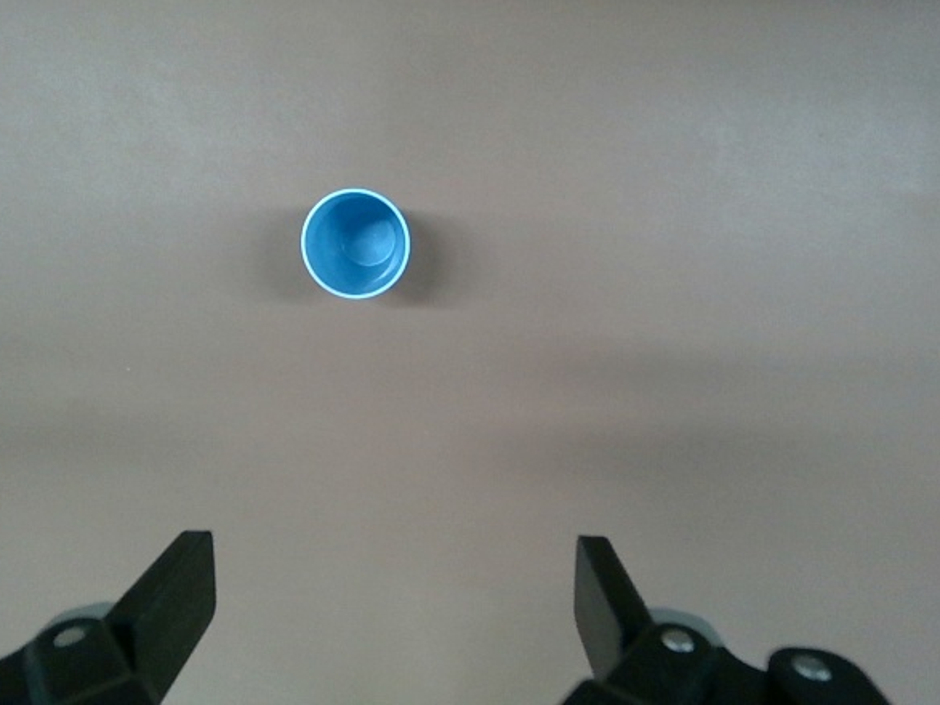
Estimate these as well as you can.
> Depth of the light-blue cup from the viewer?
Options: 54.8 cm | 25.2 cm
54.8 cm
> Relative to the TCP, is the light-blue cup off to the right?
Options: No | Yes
No
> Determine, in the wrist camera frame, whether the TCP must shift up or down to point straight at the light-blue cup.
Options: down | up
up
